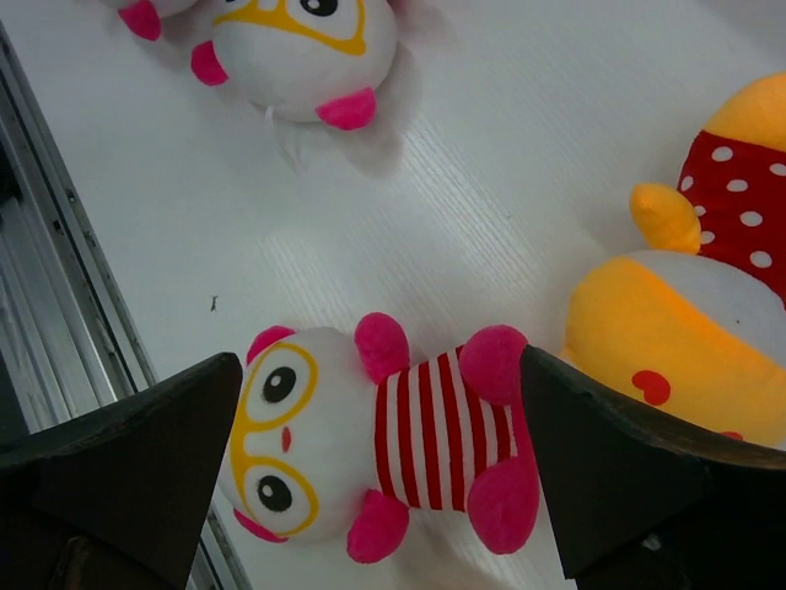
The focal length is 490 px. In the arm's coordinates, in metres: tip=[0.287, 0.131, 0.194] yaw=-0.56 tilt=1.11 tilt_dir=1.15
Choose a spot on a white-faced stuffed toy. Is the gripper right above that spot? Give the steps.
White-faced stuffed toy: pixel (145, 27)
Going straight down, the gripper lands at: (443, 379)
Gap right in the image ≈ -0.233 m
Gap up in the image ≈ 0.283 m
Image right, in the arm's axes = (cos(yaw), sin(yaw)) = (cos(-0.56), sin(-0.56)) = (0.847, -0.531)
Image up, in the arm's axes = (-sin(yaw), cos(yaw)) = (0.531, 0.847)
Move = gap right * image right + gap up * image up = -0.233 * (0.847, -0.531) + 0.283 * (0.531, 0.847) = (-0.047, 0.363) m
Target = tip + move = (0.287, 0.131) + (-0.047, 0.363) = (0.240, 0.494) m
Distance to move = sqrt((-0.047)^2 + 0.363^2) = 0.366 m
Lined up (within 0.02 m)? 0.366 >= 0.02, so no
